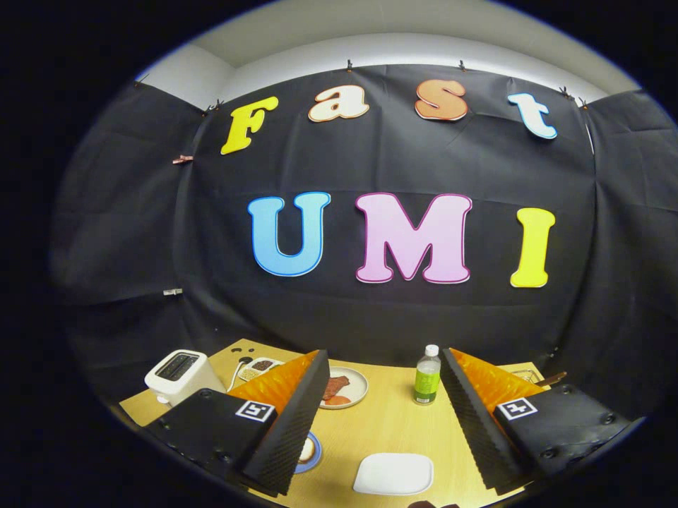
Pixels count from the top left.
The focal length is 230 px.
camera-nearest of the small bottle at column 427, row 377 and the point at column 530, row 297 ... the small bottle at column 427, row 377
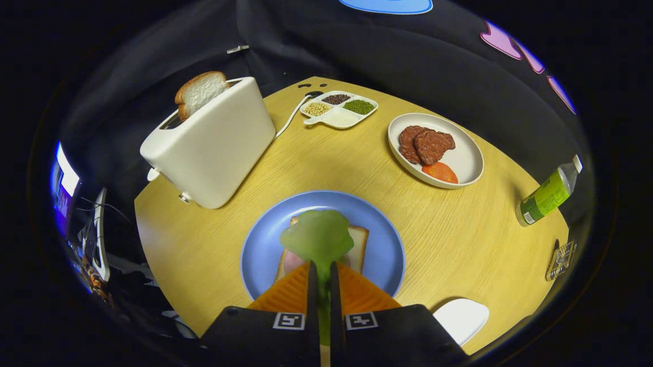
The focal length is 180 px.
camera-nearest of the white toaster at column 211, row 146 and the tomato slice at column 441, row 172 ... the white toaster
